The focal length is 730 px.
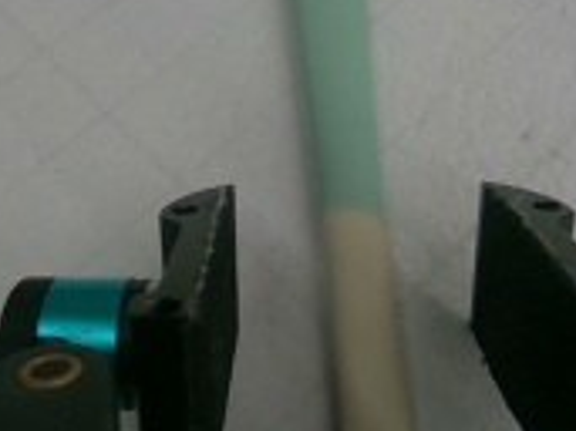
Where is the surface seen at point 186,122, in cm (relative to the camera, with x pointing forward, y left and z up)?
(12.7, 1.8, 1.6)

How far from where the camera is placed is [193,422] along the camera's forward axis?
7.1cm

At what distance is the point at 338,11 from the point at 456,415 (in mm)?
75

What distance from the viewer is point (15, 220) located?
120 mm

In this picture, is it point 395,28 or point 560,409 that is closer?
point 560,409

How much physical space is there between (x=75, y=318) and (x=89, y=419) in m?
0.018

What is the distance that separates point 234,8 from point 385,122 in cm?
3.7

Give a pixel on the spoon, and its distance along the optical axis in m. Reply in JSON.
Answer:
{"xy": [345, 234], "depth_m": 0.116}

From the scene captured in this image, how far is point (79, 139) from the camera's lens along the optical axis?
126 millimetres

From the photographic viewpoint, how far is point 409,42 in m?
0.132

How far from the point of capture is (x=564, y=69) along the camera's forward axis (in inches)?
5.06

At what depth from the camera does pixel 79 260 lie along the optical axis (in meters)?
0.116

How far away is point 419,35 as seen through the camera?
0.435 feet

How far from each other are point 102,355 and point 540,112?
8.8cm

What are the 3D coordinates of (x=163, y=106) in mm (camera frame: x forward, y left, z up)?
(128, 22, 19)

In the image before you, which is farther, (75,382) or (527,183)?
(527,183)

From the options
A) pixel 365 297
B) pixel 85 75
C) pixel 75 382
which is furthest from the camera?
pixel 85 75

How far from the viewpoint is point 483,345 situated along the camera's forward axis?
0.107m
